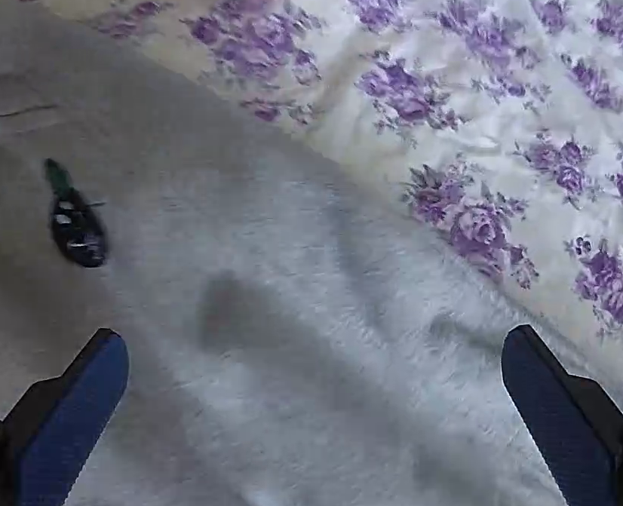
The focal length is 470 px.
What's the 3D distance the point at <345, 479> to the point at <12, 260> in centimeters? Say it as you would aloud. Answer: seventeen centimetres
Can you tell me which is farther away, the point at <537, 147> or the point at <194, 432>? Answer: the point at <537, 147>
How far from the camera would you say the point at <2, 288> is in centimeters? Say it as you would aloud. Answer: seventeen centimetres
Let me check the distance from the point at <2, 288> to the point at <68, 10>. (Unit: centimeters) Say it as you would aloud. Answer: eighteen centimetres
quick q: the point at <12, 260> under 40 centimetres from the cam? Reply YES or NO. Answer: YES
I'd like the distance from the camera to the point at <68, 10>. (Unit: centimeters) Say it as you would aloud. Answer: twenty-four centimetres
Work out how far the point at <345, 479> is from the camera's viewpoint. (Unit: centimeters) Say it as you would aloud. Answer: seventeen centimetres
